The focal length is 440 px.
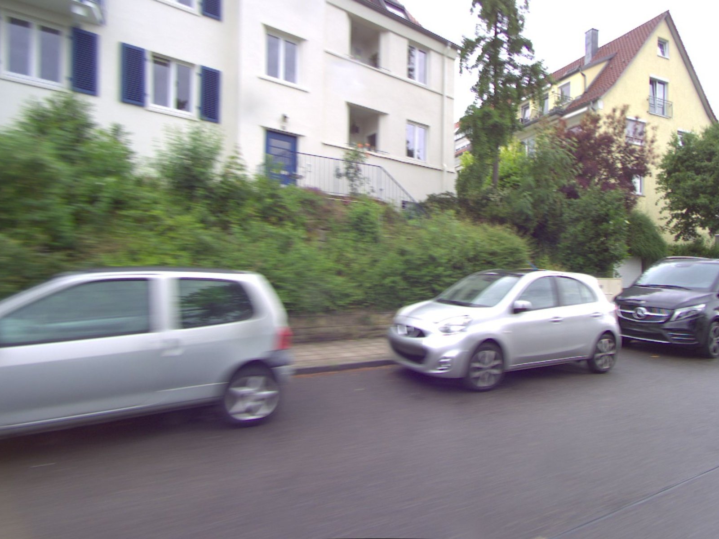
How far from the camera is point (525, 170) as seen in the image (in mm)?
14256

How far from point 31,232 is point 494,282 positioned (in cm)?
745

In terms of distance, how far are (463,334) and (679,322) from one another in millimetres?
5317

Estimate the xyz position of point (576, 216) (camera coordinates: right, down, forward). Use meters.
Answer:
(6.82, -1.59, 13.58)

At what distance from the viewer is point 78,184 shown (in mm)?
7819

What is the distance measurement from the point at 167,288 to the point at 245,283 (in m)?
0.68

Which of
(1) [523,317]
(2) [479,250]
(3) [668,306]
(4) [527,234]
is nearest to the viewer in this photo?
(1) [523,317]

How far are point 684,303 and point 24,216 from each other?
11409 mm

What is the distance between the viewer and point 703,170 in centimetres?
1930

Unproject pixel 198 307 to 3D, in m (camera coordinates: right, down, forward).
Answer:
(-1.82, 0.41, 5.12)

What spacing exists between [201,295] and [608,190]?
42.0ft

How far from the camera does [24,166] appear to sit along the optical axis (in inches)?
282

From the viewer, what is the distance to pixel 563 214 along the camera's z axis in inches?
537

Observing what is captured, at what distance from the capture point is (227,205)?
932cm

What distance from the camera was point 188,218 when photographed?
27.2 ft

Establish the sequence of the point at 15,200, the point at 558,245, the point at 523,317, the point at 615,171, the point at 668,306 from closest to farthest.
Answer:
the point at 523,317 → the point at 15,200 → the point at 668,306 → the point at 558,245 → the point at 615,171

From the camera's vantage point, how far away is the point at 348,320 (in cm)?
889

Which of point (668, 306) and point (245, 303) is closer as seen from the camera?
point (245, 303)

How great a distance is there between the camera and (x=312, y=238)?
8636 mm

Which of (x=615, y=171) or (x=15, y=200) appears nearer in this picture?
(x=15, y=200)

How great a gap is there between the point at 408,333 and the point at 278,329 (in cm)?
198

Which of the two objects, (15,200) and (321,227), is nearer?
(15,200)

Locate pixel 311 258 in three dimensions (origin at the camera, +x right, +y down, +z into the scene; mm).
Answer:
(-909, -191, 8535)
